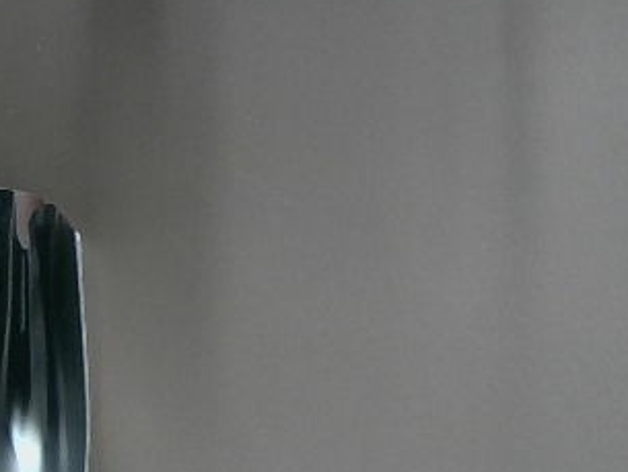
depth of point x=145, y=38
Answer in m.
Looks like 0.345 m.
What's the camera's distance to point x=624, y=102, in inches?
Around 14.1 in.
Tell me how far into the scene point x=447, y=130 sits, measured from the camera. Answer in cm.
Somewhere near 35.2 cm.
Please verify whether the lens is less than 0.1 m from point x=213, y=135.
no
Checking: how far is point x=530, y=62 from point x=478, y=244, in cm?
That's roughly 6.9 cm.
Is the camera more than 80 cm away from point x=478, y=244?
no
